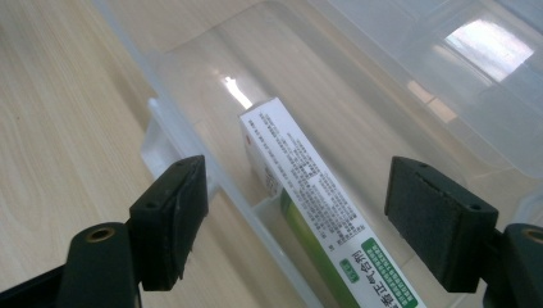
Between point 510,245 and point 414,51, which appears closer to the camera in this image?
point 510,245

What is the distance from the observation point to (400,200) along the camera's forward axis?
0.094 m

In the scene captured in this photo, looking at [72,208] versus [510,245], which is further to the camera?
[72,208]

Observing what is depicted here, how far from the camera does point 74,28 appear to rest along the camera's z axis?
12.50 inches

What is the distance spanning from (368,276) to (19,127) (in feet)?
1.108

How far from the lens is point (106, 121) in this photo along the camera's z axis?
0.276m

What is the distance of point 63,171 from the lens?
0.845 feet

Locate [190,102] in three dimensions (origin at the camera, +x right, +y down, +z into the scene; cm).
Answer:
(-8.3, -5.3, 28.4)

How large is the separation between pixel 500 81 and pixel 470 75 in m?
0.030

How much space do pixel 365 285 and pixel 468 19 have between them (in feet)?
1.136

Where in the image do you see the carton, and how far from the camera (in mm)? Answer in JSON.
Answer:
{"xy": [301, 173], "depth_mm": 154}

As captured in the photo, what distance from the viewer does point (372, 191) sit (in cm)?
25.2

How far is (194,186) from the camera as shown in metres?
0.087

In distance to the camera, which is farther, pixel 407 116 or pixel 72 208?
pixel 407 116

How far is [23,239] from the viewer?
0.236 meters

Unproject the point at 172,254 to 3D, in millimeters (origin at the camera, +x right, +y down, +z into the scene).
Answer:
(-25, 26, 71)

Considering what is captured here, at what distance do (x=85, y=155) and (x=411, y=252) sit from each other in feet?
1.008

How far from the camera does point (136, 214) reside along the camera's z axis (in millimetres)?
66
